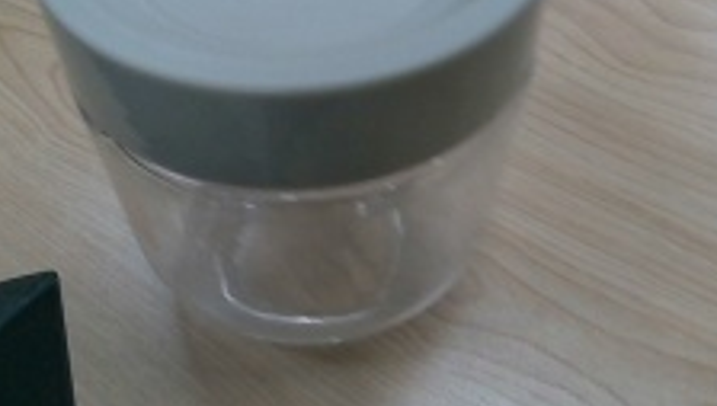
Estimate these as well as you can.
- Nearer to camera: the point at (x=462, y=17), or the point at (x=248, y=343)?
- Measured from the camera, the closer of the point at (x=462, y=17) and the point at (x=248, y=343) is the point at (x=462, y=17).
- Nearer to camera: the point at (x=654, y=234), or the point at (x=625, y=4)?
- Measured from the camera, the closer of the point at (x=654, y=234) and the point at (x=625, y=4) is the point at (x=654, y=234).
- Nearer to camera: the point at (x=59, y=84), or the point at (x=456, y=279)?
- Measured from the camera, the closer of the point at (x=59, y=84) and the point at (x=456, y=279) is the point at (x=456, y=279).
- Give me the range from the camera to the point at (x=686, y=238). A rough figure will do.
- From where the picture was taken, the point at (x=686, y=238) is about 0.18m away.
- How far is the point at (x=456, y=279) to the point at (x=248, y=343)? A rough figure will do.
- Between the point at (x=456, y=279) and the point at (x=248, y=343), the distance is 0.05m.
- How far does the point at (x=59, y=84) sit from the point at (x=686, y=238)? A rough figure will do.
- As the crow flies, the point at (x=686, y=238) to the point at (x=59, y=84) is 0.18m.
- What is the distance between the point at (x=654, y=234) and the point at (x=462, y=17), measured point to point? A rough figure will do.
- The Euclidean distance from the point at (x=654, y=234) to the point at (x=462, y=17) measures 0.11m.
